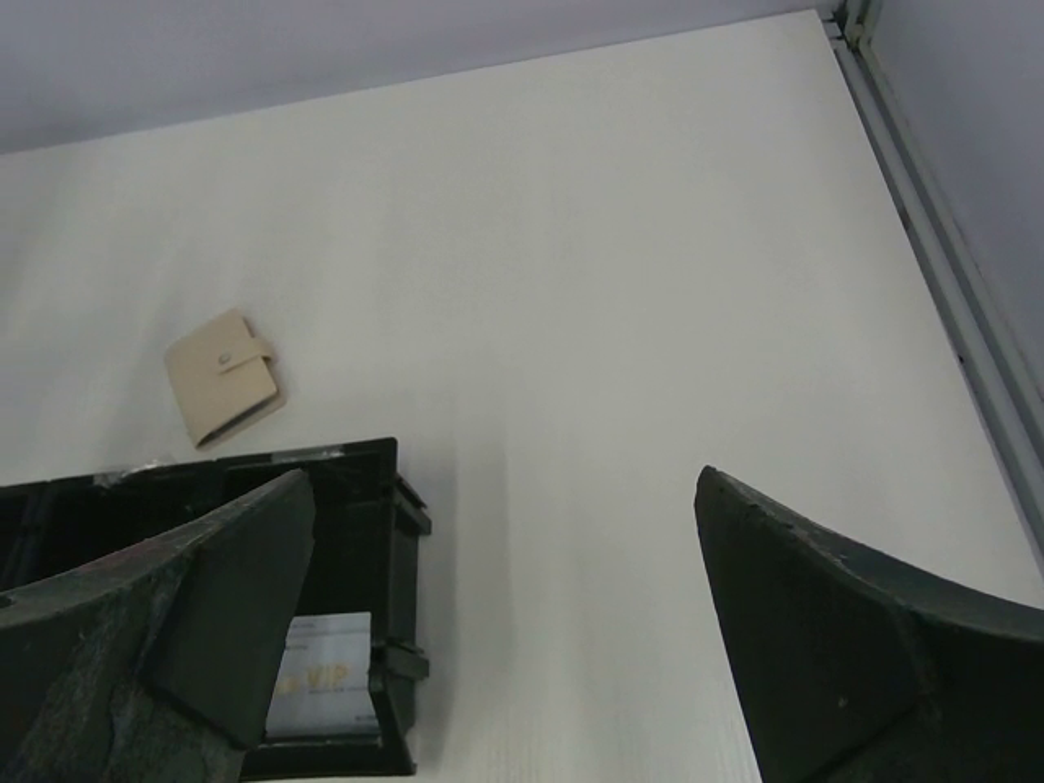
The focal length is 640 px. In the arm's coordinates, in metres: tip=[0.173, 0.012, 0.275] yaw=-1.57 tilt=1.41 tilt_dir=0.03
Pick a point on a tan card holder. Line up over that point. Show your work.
Tan card holder: pixel (222, 382)
Where the gripper would land: (596, 660)
Offset right in the picture ~ -0.282 m
Offset up in the picture ~ 0.211 m
Picture right, in the arm's axes = (cos(yaw), sin(yaw)) = (cos(-1.57), sin(-1.57)) = (0.001, -1.000)
Picture up, in the arm's axes = (-sin(yaw), cos(yaw)) = (1.000, 0.001)
Move = offset right * picture right + offset up * picture up = -0.282 * (0.001, -1.000) + 0.211 * (1.000, 0.001) = (0.211, 0.282) m
Target = tip + move = (0.173, 0.012) + (0.211, 0.282) = (0.384, 0.294) m
Length of the move = sqrt(0.211**2 + 0.282**2) = 0.352 m
Lined up before the move (within 0.02 m)? 0.352 >= 0.02, so no
